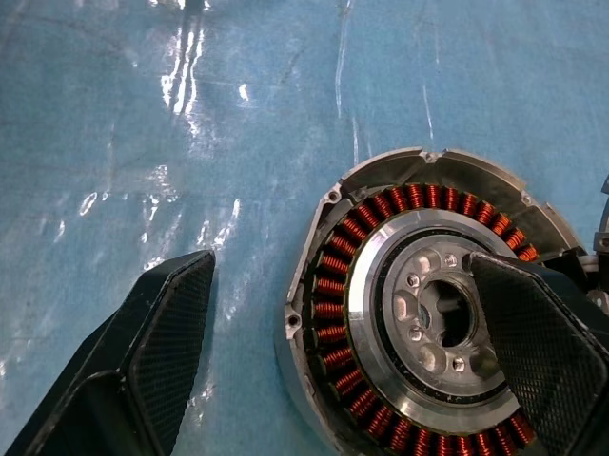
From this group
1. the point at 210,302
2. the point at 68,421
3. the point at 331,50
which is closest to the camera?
the point at 68,421

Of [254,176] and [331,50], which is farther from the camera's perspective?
[331,50]

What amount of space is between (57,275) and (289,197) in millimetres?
73

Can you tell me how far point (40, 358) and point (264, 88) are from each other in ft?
0.364

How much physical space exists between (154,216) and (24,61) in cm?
6.6

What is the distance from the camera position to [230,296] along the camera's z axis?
11.3 centimetres

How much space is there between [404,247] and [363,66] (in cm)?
9.5

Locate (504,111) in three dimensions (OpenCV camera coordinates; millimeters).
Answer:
(99, -57, 178)

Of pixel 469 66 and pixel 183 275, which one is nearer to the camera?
pixel 183 275

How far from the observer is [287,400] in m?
0.109

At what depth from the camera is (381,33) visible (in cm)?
16.9

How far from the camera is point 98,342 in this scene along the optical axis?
0.061 meters

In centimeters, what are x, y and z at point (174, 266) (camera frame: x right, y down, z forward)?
(-2.7, 0.8, 8.3)

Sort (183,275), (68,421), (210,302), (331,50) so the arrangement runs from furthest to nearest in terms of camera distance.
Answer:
(331,50) > (210,302) > (183,275) > (68,421)

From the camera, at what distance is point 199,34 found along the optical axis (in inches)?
5.50

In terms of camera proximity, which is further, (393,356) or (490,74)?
(490,74)

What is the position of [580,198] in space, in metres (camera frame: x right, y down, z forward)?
(0.133, -0.015, 0.175)

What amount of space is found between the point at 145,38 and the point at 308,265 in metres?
0.102

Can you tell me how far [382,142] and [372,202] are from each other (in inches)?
2.14

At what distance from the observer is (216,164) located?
0.412ft

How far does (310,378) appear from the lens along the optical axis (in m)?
0.094

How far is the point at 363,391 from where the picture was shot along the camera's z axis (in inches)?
3.54

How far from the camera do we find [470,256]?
0.103 m
